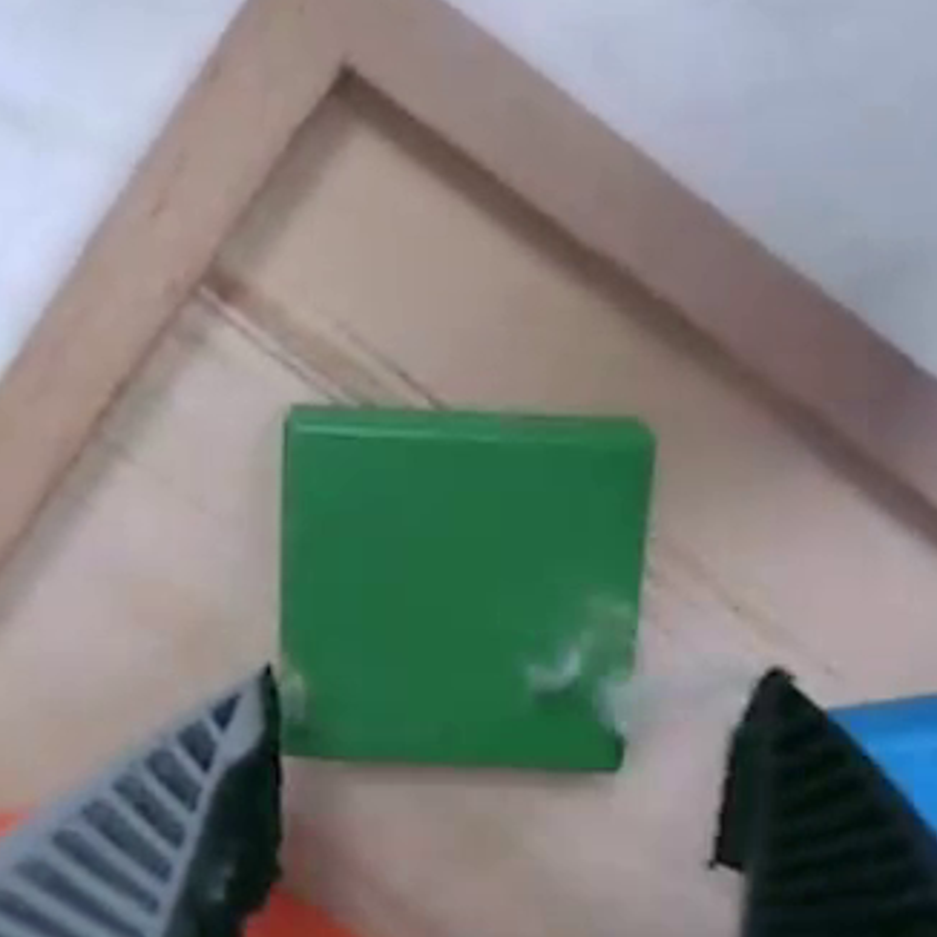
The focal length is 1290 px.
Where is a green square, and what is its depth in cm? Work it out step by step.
Pixel: (461, 550)
Endpoints: (282, 581), (638, 595)
Span in the image = sqrt((638 - 282)**2 + (595 - 581)**2) = 356 px
Real span ~ 3.6 cm
Depth = focal length * real span / span in the image = 1290 * 3.6 / 356 = 13.0 cm
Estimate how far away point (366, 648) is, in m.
0.135
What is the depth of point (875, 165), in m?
0.127
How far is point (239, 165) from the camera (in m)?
0.129
